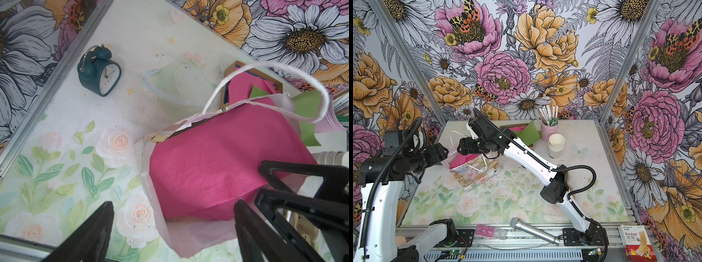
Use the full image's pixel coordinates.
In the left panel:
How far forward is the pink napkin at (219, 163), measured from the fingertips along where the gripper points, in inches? 4 in
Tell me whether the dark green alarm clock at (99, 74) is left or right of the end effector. Left
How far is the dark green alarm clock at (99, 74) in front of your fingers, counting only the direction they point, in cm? 26 cm
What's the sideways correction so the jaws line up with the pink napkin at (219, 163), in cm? 6 cm to the right
